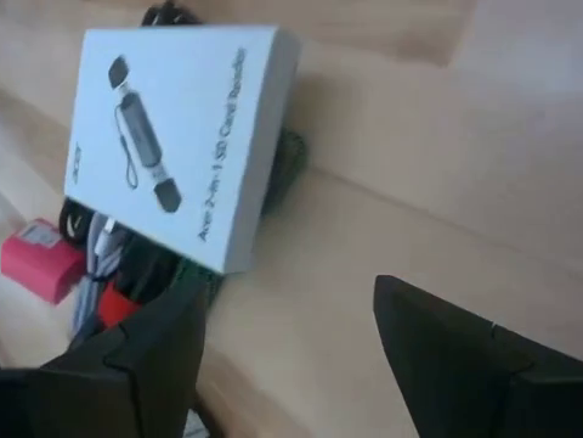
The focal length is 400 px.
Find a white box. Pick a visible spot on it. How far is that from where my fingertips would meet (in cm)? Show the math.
Where the fingertips would meet: at (293, 289), depth ≈ 10.9 cm
White box: at (184, 134), depth ≈ 14.9 cm
Forward = object depth − fingertip depth = 14.9 − 10.9 = 4.0 cm
Right of the fingertips ≈ -3.8 cm
Down from the fingertips ≈ -5.2 cm
Total distance = √(forward² + right² + down²) = √(4.0² + (-3.8)² + (-5.2)²) = 7.6 cm
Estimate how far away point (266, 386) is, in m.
0.166
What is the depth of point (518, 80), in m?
0.113
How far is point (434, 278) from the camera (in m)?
0.126
